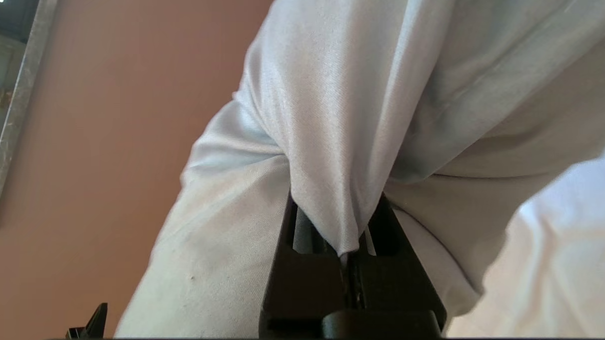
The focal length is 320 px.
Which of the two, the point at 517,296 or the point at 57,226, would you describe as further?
the point at 57,226

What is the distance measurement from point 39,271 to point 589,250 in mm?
1468

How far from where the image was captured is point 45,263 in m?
1.123

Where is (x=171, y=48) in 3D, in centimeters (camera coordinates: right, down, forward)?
(-50.1, -46.5, 124.6)

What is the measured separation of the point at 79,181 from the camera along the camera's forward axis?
1.134 m

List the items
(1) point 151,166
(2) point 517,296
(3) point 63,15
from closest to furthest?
(2) point 517,296 < (3) point 63,15 < (1) point 151,166

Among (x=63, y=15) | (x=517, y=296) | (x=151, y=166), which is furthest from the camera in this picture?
(x=151, y=166)

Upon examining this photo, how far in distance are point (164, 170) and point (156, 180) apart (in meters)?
0.049

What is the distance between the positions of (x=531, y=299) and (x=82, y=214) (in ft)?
4.305

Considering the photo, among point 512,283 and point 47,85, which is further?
point 47,85

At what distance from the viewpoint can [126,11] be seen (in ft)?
3.716

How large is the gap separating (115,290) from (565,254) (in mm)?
1428

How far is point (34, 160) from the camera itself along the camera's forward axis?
1.053 meters

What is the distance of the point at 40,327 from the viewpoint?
1.157 m

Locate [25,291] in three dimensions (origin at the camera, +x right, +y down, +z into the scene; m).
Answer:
(-0.939, 0.412, 1.109)

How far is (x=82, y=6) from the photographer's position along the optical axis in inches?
41.66

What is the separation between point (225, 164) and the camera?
144mm

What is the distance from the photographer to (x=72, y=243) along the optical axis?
3.797 ft

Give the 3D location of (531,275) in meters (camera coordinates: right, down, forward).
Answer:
(0.290, 0.134, 0.403)

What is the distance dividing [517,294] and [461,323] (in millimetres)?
83

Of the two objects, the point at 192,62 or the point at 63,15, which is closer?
the point at 63,15

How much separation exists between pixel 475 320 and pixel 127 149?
120.6cm

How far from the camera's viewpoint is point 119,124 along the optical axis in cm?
117.8
